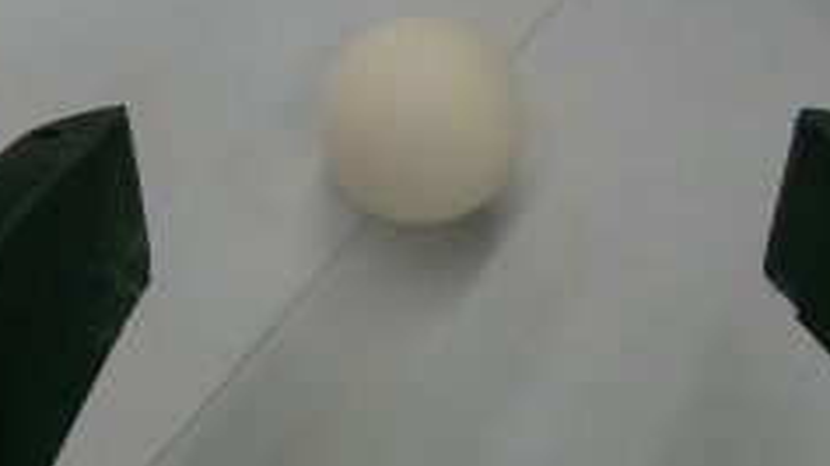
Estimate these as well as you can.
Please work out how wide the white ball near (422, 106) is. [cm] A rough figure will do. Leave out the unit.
4
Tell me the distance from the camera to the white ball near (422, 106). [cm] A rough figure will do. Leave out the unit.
13
